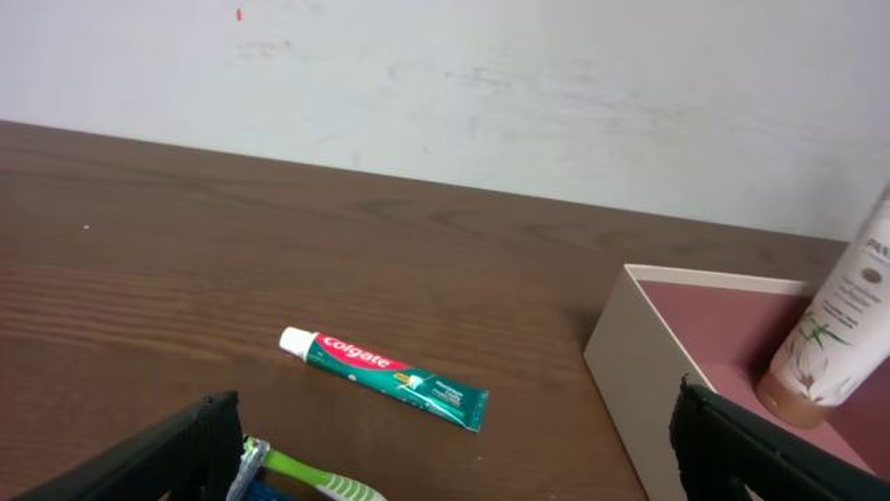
[request] Nudge the tube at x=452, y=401 a little leftward in the picture: are the bottle at x=832, y=352 and the tube then closer together or further apart?
[reply] Further apart.
[request] To put a marker next to the tube on the side farthest from the bottle at x=832, y=352, should it go on the right or left of the tube in the photo?
[reply] Left.
